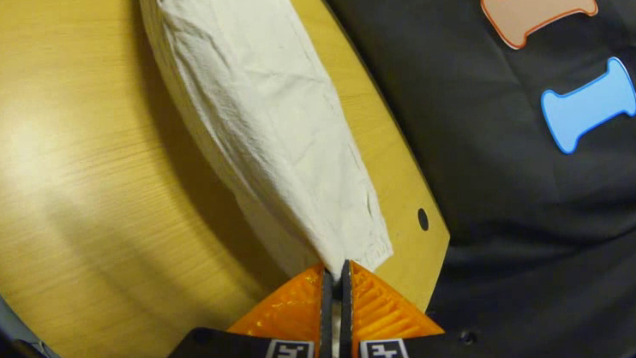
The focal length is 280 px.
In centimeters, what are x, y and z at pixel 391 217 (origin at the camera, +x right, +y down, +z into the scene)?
(12.2, 7.5, 44.5)

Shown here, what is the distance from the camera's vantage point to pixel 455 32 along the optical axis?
0.440 metres

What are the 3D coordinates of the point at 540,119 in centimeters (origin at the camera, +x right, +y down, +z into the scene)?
(46.6, -12.6, 42.2)

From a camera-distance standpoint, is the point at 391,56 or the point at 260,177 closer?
the point at 260,177

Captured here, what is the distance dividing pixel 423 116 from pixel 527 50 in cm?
29.9

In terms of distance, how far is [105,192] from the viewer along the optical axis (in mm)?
133

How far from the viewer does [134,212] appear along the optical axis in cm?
14.5

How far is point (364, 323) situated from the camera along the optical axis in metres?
0.086

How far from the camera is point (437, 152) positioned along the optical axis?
1.954 ft

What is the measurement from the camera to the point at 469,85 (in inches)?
18.77

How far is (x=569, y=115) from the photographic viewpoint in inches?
14.82

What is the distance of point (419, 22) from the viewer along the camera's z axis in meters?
0.472

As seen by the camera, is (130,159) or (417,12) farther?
(417,12)

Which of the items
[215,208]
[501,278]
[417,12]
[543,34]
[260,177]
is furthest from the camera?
[501,278]

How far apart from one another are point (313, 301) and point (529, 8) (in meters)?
0.634

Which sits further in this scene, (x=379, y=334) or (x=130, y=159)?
(x=130, y=159)

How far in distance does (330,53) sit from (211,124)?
0.436 meters

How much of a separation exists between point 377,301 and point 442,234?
0.610 meters

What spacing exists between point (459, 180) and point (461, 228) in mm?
181

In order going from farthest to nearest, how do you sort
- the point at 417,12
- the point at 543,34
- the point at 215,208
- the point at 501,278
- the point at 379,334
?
1. the point at 501,278
2. the point at 417,12
3. the point at 543,34
4. the point at 215,208
5. the point at 379,334

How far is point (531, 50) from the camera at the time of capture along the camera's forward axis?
0.364 m

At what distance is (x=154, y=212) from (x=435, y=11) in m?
0.624

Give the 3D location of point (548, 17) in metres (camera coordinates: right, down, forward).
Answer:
(0.457, -0.346, 0.299)
